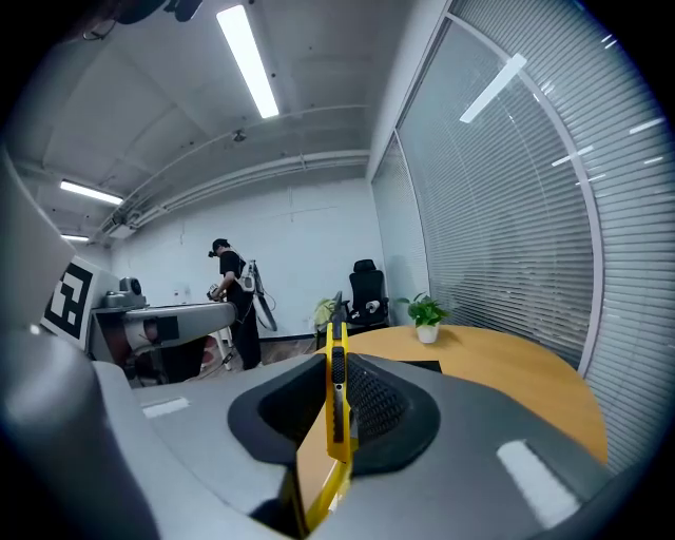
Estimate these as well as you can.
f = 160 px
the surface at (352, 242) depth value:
2.52 m
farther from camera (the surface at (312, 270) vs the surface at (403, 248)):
The surface at (312, 270)
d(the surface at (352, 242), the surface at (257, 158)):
2.27 m
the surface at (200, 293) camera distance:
2.50 m
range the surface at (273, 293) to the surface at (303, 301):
0.52 m
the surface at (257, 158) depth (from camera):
2.31 m
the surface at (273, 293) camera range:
2.55 m
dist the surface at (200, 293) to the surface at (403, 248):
3.51 m
